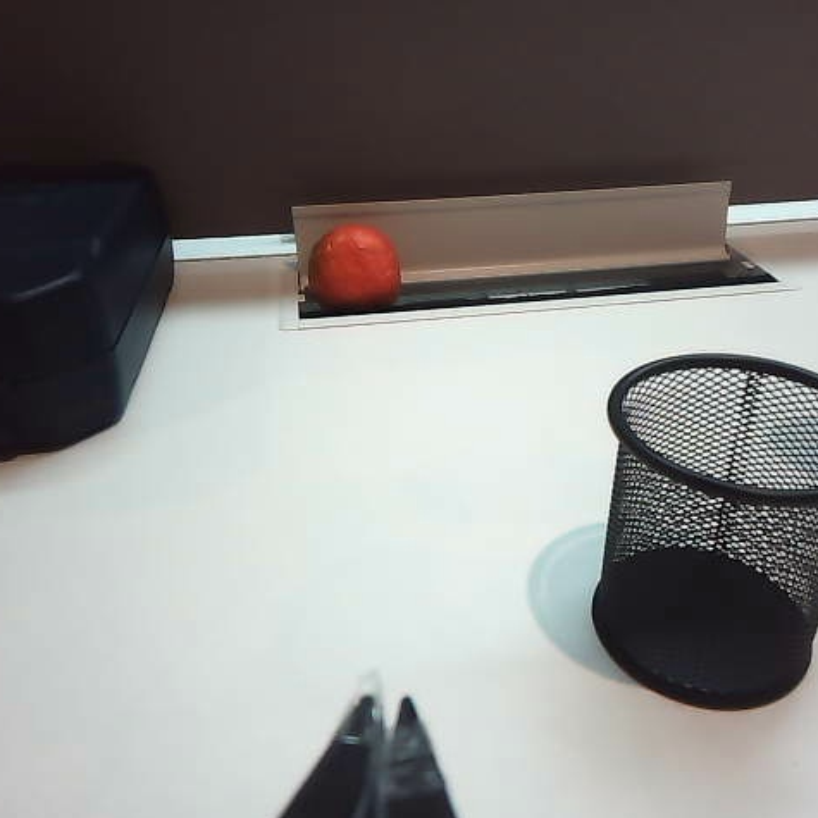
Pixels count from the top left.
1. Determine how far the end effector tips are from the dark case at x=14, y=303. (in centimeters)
36.4 centimetres
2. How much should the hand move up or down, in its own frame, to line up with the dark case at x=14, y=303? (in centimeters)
down by 5.8 centimetres
